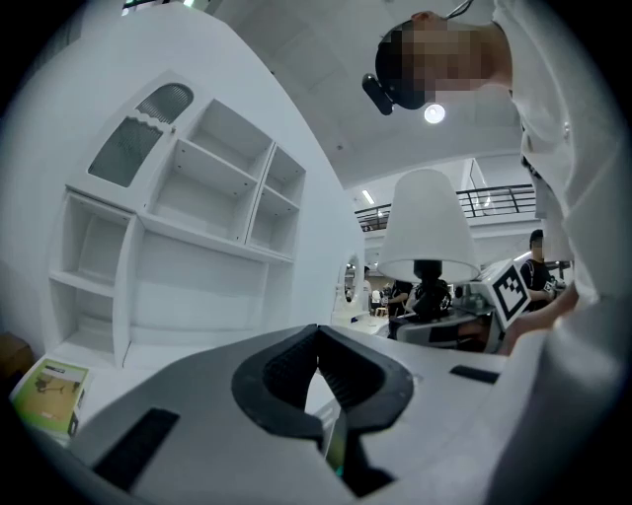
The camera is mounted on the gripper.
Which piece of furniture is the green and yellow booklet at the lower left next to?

The booklet is next to the white shelving unit.

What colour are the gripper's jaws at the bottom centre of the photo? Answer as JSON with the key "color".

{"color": "black"}

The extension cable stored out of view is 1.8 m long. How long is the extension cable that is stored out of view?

1.8 m

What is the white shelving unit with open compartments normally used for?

It is normally used for storing and displaying items.

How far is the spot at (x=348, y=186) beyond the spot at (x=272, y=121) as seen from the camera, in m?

by 4.63 metres

